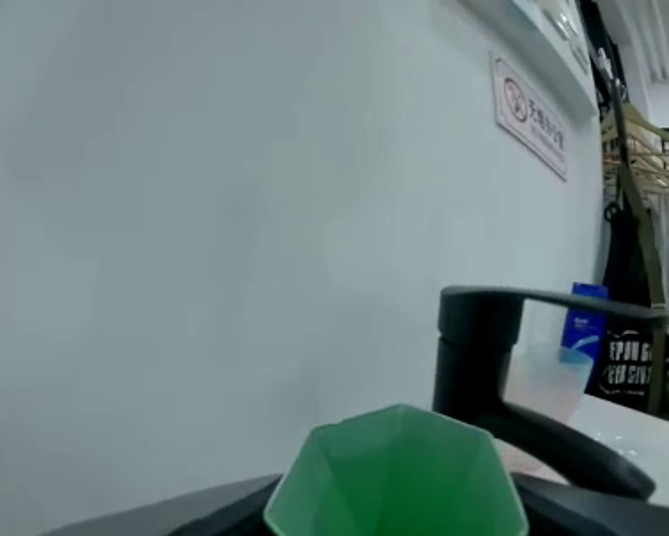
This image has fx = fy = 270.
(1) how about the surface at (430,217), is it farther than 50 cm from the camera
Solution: no
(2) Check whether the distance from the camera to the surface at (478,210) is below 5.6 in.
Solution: no
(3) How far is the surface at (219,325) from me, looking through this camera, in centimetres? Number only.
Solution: 15
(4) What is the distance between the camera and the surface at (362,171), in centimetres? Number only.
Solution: 20
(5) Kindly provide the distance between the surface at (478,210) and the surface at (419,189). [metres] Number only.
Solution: 0.09
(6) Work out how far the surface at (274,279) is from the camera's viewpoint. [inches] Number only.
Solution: 7
